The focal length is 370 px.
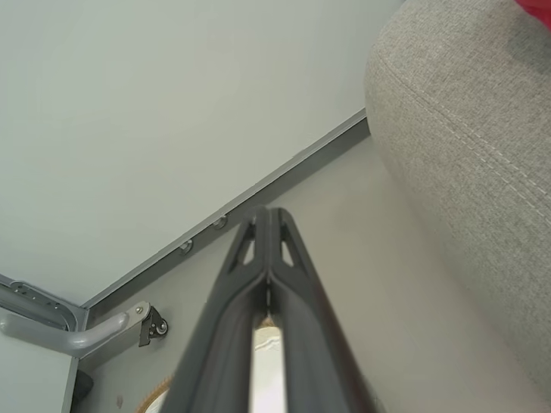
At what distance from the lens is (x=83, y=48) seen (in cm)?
51.2

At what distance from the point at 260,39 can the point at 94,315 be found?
2.479ft

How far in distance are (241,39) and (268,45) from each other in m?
0.043

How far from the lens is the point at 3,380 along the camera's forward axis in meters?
0.623

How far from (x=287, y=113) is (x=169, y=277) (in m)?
0.480

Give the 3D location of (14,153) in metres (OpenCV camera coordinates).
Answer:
(-0.440, -0.087, 0.589)

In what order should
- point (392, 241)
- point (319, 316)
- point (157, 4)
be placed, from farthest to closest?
1. point (392, 241)
2. point (157, 4)
3. point (319, 316)

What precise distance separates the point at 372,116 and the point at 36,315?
821 mm

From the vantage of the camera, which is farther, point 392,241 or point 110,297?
point 110,297

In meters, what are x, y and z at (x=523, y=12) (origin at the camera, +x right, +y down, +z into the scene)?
(0.150, -0.117, 0.221)

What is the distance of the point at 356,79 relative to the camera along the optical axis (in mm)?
643

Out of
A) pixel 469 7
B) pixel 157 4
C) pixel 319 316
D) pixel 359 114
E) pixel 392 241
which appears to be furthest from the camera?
pixel 359 114

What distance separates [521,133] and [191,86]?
49.5 cm

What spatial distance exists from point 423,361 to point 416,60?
368mm

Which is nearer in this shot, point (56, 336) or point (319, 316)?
point (319, 316)

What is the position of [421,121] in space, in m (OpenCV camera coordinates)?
(0.105, -0.061, 0.268)

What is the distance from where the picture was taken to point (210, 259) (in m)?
0.819

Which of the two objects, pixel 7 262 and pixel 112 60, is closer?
pixel 112 60

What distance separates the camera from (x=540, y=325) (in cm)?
20.0

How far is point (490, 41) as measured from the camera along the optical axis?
0.755ft

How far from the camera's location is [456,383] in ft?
1.455

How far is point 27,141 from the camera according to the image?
0.581 metres

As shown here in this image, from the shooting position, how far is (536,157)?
0.622ft
